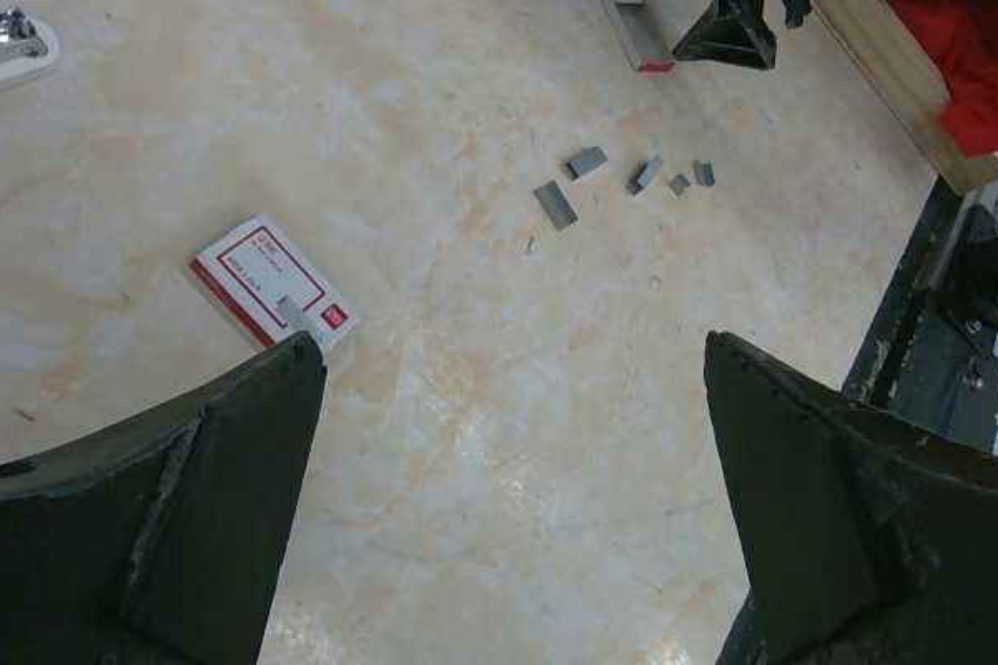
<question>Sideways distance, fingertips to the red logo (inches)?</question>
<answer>left 3.3 inches</answer>
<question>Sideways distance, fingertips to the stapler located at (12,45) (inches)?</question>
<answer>left 8.3 inches</answer>
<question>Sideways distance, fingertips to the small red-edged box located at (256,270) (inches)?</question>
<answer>left 4.5 inches</answer>
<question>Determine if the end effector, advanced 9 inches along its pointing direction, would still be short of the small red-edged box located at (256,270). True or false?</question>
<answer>false</answer>
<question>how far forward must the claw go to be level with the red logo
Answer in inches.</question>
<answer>3.7 inches</answer>
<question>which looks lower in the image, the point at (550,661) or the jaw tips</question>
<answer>the point at (550,661)</answer>
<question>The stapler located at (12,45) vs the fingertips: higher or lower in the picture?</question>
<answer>higher</answer>
